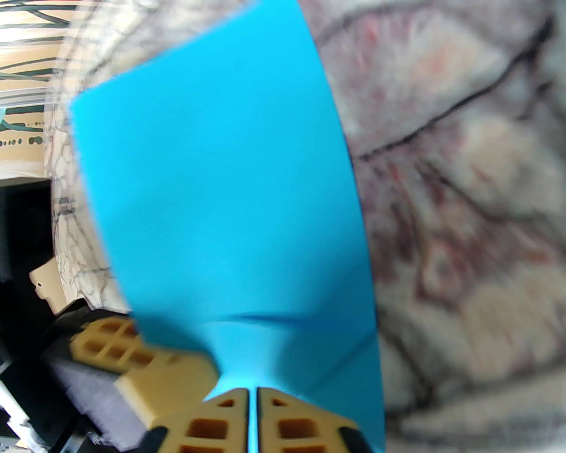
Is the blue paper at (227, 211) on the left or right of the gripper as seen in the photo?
left
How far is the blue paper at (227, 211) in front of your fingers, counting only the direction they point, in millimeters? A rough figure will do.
24
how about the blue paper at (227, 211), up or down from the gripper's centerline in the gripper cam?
up
